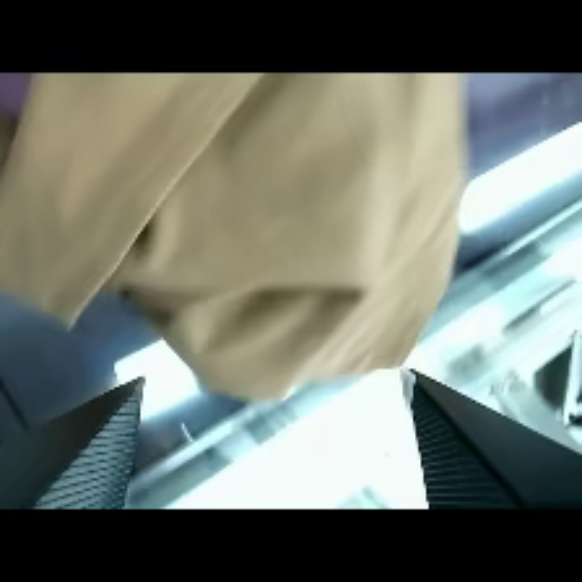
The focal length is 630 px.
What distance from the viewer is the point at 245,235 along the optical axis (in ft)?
1.21

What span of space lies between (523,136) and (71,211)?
35.1 centimetres

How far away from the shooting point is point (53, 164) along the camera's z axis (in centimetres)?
29.5

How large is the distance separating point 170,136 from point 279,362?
181 mm

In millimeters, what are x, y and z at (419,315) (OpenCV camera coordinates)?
(121, 12, 511)

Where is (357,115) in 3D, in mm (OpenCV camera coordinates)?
(51, -111, 372)

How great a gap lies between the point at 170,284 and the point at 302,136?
0.11 meters

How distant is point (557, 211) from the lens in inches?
21.83

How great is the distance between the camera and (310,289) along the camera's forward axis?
16.59 inches

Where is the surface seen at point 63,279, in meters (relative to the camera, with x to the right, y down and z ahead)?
(-0.108, -0.011, 0.323)

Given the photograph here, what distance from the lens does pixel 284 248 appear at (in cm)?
38.7

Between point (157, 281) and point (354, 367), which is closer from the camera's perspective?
point (157, 281)

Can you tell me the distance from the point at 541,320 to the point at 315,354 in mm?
290

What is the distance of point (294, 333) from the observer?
0.43 metres

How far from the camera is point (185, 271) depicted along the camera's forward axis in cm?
35.8

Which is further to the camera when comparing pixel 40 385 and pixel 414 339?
pixel 414 339

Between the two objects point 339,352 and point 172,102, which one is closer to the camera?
point 172,102

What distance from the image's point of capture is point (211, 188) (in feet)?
1.15

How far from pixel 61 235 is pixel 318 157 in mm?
155

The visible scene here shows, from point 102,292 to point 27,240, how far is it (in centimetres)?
5.2

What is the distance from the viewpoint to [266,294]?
0.40 metres
